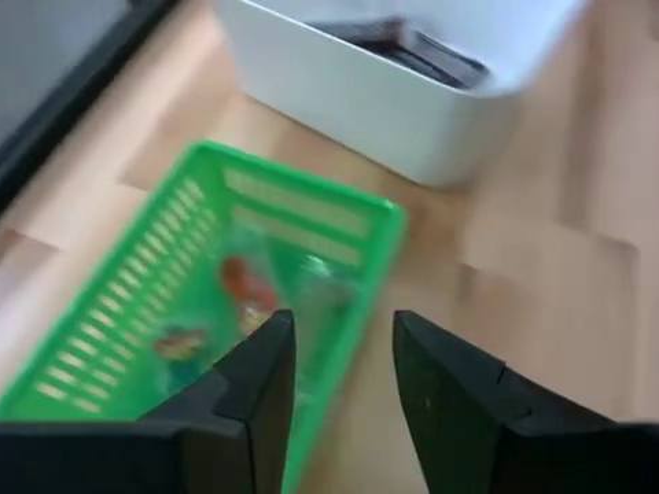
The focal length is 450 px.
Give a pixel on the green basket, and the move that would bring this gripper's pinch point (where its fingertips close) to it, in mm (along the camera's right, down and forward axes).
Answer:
(206, 316), offset (-67, 16, 115)

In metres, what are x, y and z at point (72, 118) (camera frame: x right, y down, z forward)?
(-0.178, -0.089, 0.297)

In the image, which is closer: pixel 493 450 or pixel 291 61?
pixel 493 450

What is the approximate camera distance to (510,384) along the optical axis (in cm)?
6.9

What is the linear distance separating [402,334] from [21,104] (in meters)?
1.67

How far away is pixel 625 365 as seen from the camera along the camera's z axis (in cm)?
22.0

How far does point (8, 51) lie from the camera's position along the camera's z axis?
1.47m

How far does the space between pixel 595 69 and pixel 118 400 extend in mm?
369

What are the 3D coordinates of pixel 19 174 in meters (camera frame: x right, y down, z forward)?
(-0.197, -0.046, 0.271)

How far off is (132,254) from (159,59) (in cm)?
20.6

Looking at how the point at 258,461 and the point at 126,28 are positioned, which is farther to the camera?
the point at 126,28

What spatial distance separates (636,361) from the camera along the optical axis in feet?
0.72

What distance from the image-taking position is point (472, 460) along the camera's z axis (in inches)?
2.64

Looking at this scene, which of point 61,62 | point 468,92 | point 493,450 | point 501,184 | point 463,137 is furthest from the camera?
point 61,62

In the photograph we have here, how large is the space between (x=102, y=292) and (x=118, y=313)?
16 mm

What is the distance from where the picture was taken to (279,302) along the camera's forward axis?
0.723 ft

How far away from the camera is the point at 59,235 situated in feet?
0.85

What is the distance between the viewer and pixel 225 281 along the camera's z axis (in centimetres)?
23.0
